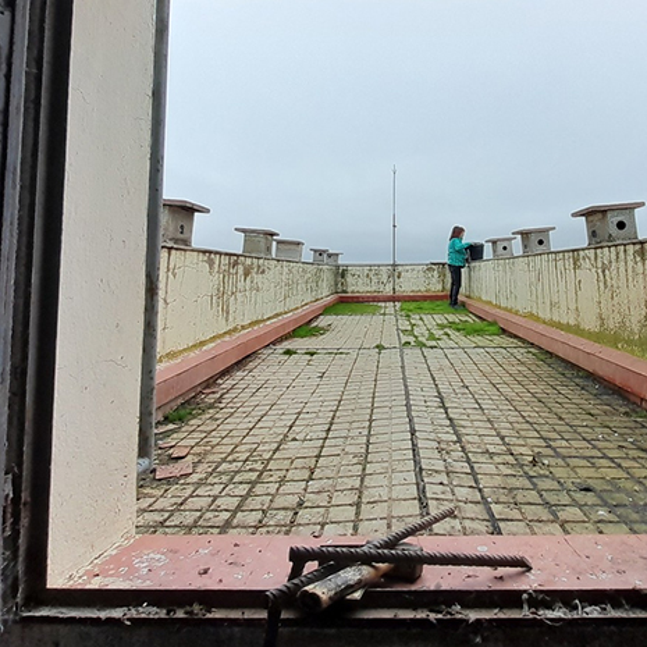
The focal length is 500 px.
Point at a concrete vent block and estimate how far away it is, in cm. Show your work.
Pixel: (611, 221)
Endpoints: (573, 217), (636, 220)
Apparent size = √((636 − 573)² + (220 − 217)²) = 63 px
Real size ≈ 50.0 cm
Depth = focal length × real size ÷ apparent size = 500 × 50.0 ÷ 63 = 396.8 cm
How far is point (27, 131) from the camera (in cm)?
101.8
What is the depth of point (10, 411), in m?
1.001
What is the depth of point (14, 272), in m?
1.007
